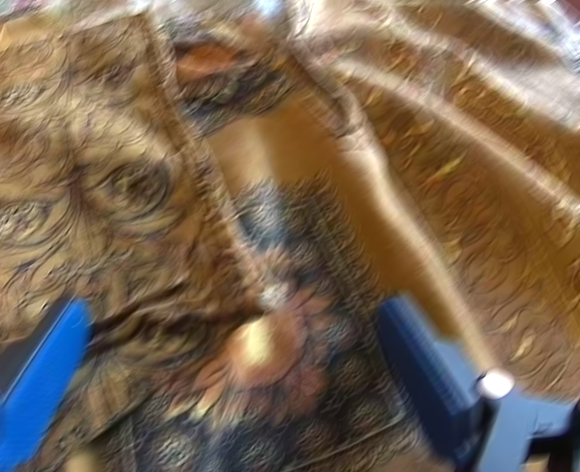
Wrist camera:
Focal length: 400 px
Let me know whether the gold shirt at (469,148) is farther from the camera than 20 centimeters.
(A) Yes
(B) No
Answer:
B
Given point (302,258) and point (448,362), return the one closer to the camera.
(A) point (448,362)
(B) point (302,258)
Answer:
A
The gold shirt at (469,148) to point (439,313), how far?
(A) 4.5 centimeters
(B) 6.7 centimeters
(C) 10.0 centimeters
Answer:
B
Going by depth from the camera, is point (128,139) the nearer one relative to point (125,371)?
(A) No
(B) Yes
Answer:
A
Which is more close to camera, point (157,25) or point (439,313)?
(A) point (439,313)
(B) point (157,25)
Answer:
A
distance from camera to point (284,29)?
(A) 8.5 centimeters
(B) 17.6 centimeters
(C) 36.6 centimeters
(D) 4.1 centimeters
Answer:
B
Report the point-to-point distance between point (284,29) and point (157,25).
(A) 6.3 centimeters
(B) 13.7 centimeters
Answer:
A
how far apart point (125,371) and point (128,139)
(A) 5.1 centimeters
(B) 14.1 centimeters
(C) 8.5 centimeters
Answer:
C
